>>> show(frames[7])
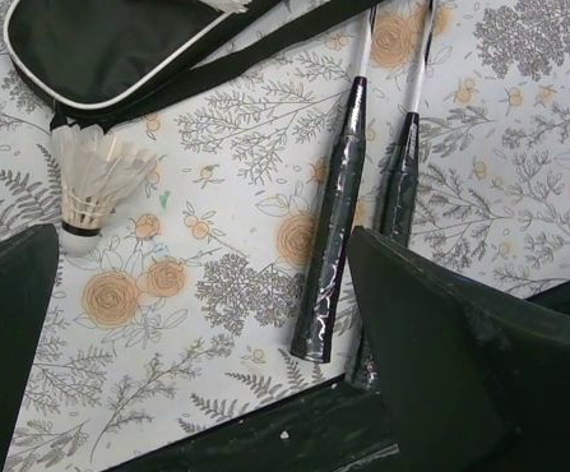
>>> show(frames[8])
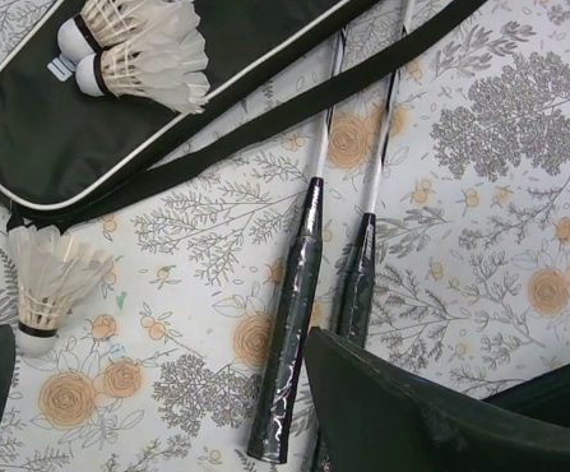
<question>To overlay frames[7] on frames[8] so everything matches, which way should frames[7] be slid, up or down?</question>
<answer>down</answer>
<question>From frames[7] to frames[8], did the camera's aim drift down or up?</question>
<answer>up</answer>
